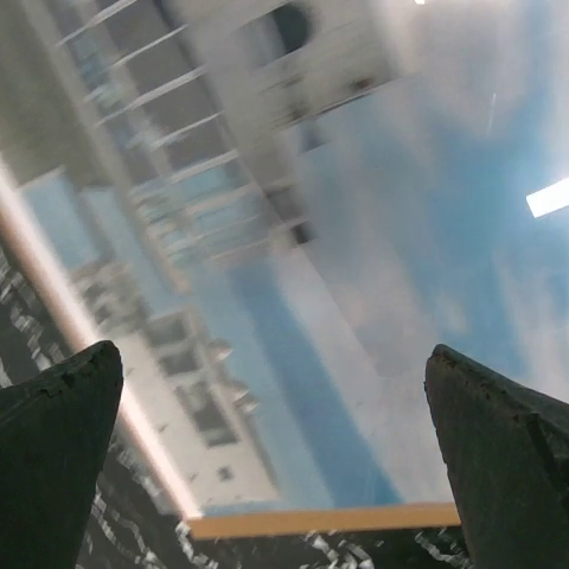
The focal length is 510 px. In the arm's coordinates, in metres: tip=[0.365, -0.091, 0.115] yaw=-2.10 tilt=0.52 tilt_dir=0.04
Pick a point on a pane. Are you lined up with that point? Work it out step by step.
Pane: pixel (158, 65)
Where the gripper would land: (334, 245)
Gap right in the image ≈ -0.078 m
Gap up in the image ≈ 0.072 m
Image right, in the arm's axes = (cos(yaw), sin(yaw)) = (cos(-2.10), sin(-2.10)) = (-0.505, -0.863)
Image up, in the arm's axes = (-sin(yaw), cos(yaw)) = (0.863, -0.505)
Move = gap right × image right + gap up × image up = -0.078 × (-0.505, -0.863) + 0.072 × (0.863, -0.505) = (0.102, 0.031) m
Target = tip + move = (0.365, -0.091) + (0.102, 0.031) = (0.467, -0.060) m
Length of the move = √(0.102² + 0.031²) = 0.107 m
Lined up (within 0.02 m)? 0.107 ≥ 0.02, so no
